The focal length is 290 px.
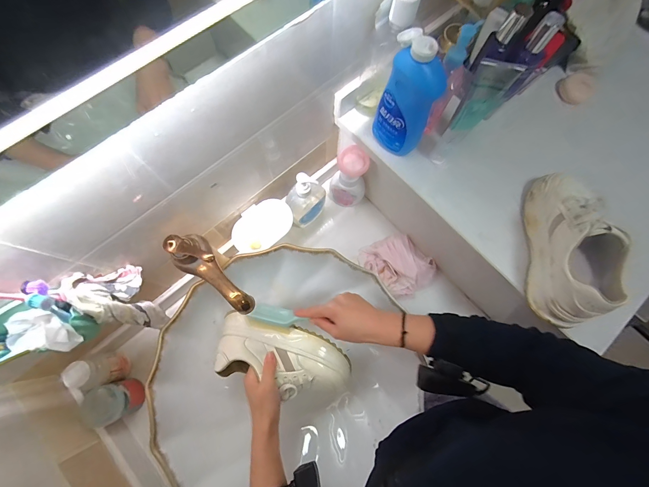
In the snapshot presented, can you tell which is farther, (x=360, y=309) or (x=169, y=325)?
(x=169, y=325)

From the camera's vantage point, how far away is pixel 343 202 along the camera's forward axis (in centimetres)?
71.9

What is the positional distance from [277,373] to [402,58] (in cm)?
51.2

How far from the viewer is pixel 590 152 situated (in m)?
0.741

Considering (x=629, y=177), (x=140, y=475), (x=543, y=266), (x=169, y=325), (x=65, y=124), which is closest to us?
(x=543, y=266)

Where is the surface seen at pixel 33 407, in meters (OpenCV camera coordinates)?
(-0.508, 0.287, 0.506)

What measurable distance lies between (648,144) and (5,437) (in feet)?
4.205

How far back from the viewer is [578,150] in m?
0.761

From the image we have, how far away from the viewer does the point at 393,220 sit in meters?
0.718

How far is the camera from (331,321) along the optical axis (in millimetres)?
453

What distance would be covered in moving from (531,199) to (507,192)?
38mm

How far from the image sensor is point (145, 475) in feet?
1.819

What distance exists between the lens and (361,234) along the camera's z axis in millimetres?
717

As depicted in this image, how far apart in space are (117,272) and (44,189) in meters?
0.214

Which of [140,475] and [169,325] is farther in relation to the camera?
[140,475]

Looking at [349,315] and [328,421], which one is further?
[328,421]

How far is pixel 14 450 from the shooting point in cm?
40.9

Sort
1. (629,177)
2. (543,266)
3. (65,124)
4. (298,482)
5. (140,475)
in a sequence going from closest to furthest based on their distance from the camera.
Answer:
(298,482)
(543,266)
(140,475)
(65,124)
(629,177)

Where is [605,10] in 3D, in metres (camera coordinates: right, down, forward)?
(0.522, -0.433, 0.539)

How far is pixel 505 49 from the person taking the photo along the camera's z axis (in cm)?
47.9

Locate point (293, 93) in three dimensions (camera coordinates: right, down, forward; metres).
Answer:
(-0.048, -0.234, 0.453)

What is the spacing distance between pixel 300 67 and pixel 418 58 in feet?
0.521

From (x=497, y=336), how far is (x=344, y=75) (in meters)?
0.468
